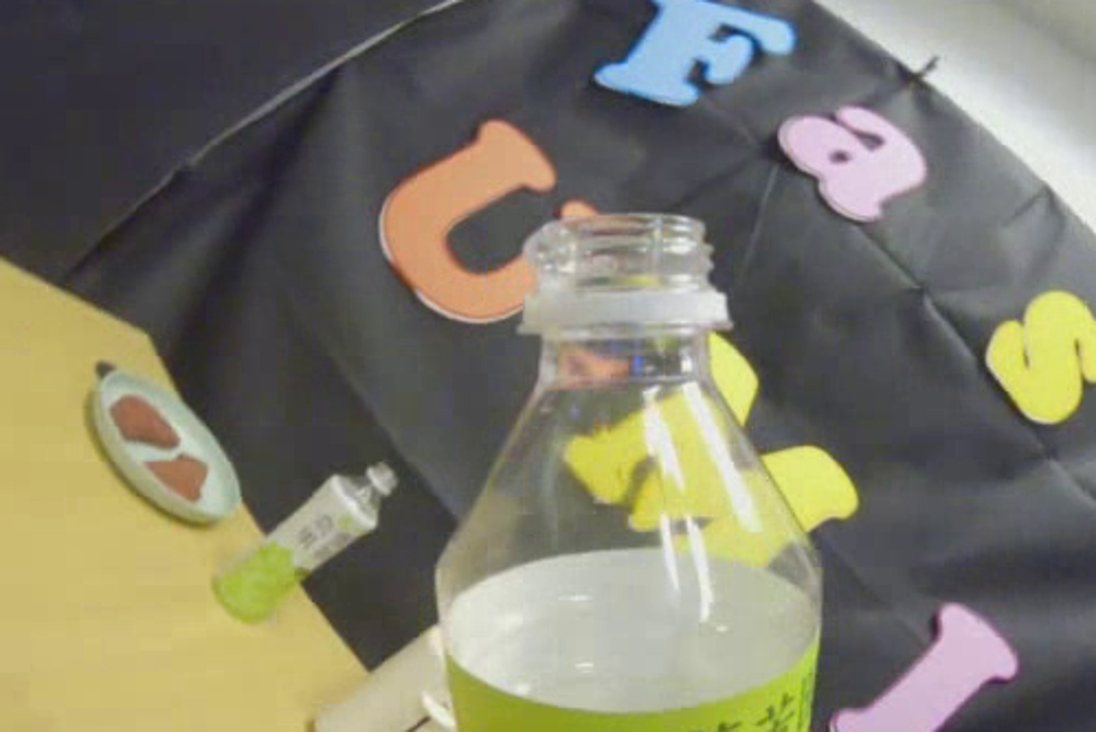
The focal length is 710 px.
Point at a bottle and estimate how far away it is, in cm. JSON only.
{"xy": [622, 579], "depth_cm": 9.9}
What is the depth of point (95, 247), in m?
0.82
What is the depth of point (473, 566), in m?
0.11
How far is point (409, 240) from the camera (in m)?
0.88
